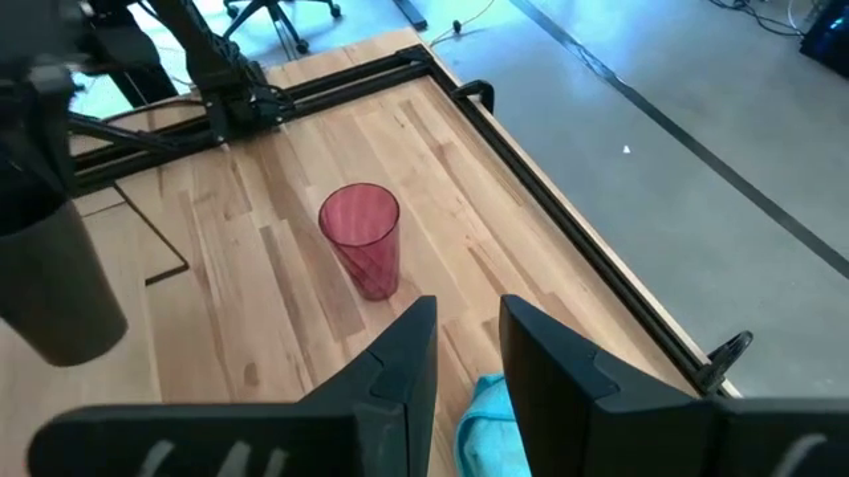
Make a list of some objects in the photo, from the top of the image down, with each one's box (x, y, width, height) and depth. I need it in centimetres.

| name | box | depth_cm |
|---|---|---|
| pink plastic cup | [318, 183, 81, 118] | 52.9 |
| dark gray cup | [0, 191, 127, 175] | 29.8 |
| turquoise cloth | [454, 374, 77, 103] | 44.6 |

